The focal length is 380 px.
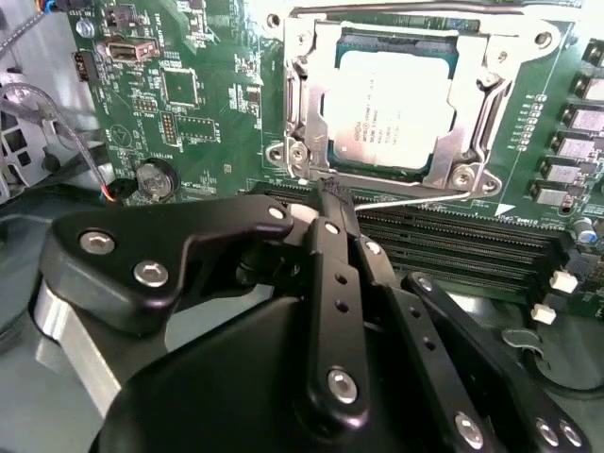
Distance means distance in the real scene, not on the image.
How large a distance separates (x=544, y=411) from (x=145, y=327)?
0.09 meters

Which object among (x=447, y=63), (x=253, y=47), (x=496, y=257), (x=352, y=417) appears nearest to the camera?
(x=352, y=417)

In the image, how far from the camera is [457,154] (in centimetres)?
14.8

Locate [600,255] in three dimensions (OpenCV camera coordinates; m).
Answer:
(0.128, 0.014, 0.158)

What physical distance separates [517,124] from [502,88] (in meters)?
0.02

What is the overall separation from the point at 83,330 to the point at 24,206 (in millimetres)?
221

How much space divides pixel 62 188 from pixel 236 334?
235 millimetres

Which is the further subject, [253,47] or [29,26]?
[29,26]

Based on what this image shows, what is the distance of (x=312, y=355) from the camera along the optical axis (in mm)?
68

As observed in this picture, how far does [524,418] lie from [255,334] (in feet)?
0.20

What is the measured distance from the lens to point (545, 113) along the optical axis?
134 mm

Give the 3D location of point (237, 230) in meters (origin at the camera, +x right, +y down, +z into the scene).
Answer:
(-0.017, 0.002, 0.101)

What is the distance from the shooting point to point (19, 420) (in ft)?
0.46

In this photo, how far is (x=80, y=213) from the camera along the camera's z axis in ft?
0.26

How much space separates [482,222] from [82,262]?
0.15 metres

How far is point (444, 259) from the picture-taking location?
180 millimetres

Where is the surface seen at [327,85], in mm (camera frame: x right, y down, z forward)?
(10, -53, 144)

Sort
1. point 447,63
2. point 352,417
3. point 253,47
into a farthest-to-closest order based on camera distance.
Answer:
point 253,47 → point 447,63 → point 352,417

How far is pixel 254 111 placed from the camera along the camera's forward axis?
0.17 metres

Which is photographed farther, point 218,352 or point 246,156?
point 246,156

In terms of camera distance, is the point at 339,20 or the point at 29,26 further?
the point at 29,26

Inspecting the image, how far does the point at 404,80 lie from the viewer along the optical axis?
13.5 cm

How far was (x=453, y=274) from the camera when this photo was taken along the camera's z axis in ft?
0.60
